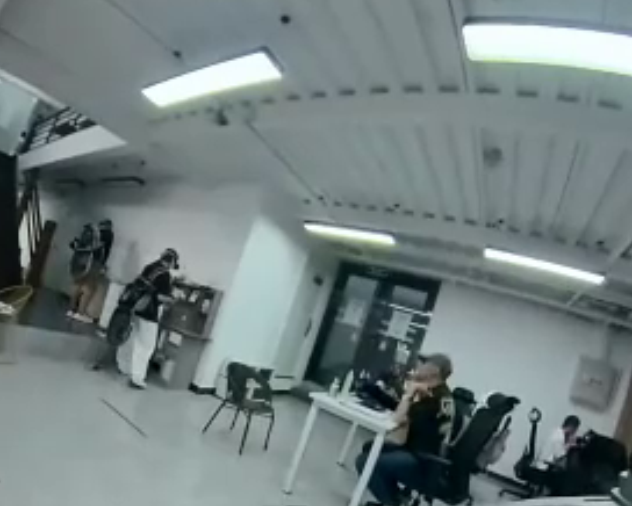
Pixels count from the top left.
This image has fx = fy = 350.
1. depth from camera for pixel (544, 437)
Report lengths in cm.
about 368.1 cm
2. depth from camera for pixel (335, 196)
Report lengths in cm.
about 448.9 cm
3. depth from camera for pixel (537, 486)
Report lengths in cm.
about 321.6 cm
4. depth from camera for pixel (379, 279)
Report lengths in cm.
about 480.8 cm
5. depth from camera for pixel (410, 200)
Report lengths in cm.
about 395.5 cm
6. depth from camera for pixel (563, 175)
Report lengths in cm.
about 255.1 cm
